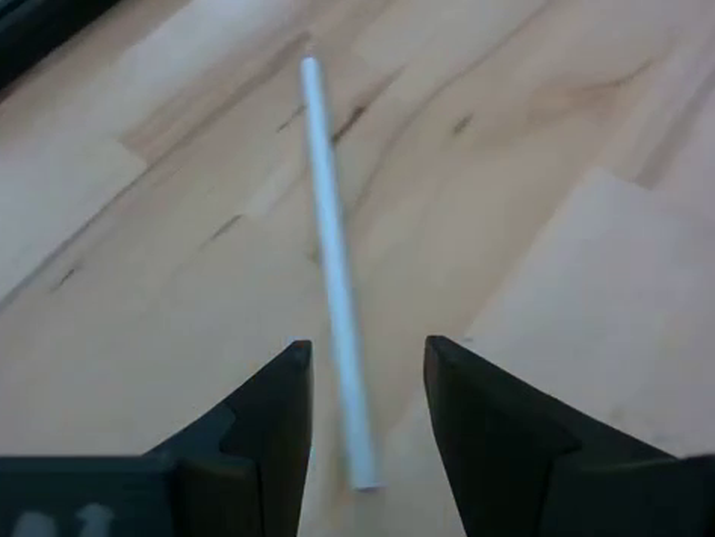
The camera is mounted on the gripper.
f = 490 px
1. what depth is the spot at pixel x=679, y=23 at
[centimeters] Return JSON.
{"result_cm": 20.2}
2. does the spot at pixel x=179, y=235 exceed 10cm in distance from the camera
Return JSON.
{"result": true}
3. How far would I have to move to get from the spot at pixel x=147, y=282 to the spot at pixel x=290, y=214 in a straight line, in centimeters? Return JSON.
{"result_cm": 5.5}
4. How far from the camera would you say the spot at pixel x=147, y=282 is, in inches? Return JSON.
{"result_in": 6.4}
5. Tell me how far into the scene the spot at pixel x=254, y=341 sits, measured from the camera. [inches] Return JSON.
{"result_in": 5.9}
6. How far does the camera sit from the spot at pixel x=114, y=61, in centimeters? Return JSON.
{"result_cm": 21.9}
